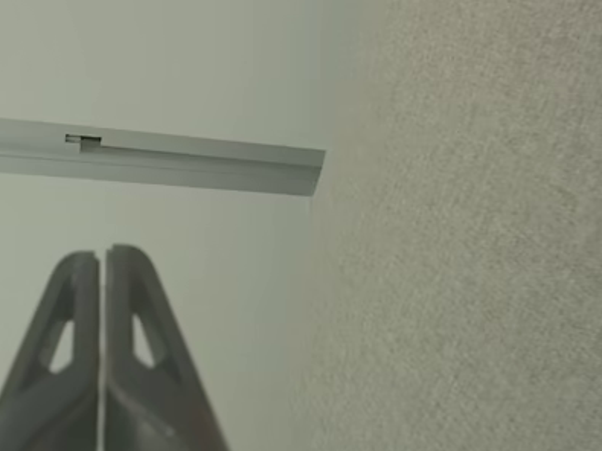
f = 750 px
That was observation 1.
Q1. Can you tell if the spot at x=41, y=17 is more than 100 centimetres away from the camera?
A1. no

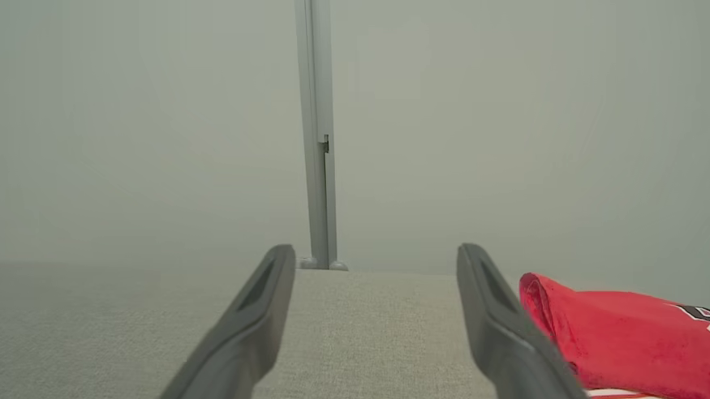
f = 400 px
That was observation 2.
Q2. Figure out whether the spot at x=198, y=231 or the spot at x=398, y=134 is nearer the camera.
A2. spot at x=398, y=134

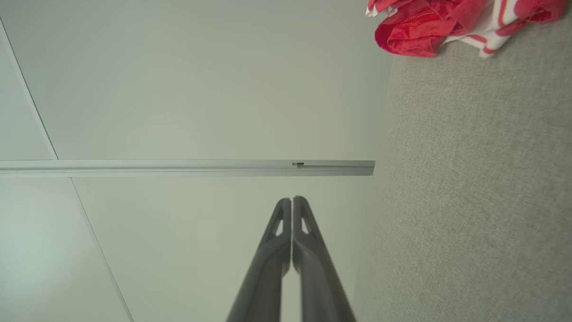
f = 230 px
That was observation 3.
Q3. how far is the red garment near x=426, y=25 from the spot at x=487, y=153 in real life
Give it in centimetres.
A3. 13.6

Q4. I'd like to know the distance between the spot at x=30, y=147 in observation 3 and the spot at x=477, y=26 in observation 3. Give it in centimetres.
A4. 112.3

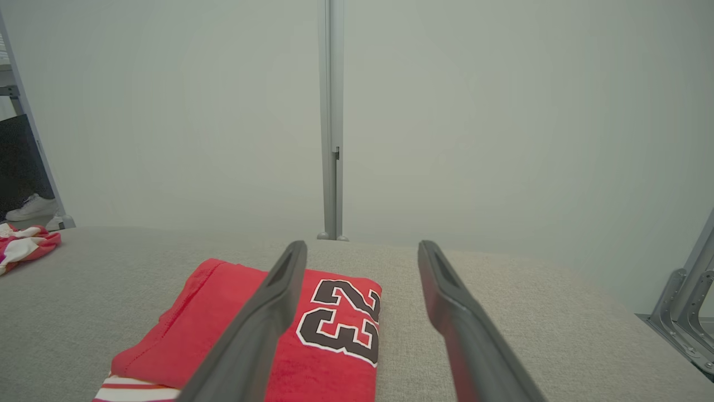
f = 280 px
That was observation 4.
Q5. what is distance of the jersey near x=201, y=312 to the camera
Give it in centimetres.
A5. 25.6

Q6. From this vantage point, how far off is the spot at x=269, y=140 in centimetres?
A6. 78.4

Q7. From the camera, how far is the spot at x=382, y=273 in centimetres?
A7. 39.4

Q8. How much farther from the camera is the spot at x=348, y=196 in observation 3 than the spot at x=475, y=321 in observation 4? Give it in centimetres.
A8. 71.4

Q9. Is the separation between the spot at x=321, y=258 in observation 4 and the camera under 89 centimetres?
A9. yes

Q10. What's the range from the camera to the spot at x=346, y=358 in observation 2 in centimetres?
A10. 32.7

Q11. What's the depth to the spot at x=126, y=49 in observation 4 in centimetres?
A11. 73.7

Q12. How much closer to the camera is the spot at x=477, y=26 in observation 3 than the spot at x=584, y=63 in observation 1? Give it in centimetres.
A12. 7.0

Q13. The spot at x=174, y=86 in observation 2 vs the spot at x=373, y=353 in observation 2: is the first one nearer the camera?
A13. no

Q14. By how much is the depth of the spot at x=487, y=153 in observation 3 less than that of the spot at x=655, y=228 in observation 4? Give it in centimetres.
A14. 54.3

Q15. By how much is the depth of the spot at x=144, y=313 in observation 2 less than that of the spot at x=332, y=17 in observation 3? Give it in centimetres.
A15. 20.2

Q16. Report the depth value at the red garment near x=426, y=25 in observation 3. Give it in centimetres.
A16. 22.2

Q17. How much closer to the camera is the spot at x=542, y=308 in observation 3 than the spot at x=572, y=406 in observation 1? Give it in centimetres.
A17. 10.9

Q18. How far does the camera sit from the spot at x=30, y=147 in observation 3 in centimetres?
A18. 73.9

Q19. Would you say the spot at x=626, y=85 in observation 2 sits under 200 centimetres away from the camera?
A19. yes

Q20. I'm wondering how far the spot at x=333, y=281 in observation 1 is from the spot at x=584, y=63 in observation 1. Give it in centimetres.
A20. 18.8

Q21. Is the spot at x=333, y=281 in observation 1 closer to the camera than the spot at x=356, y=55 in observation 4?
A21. yes

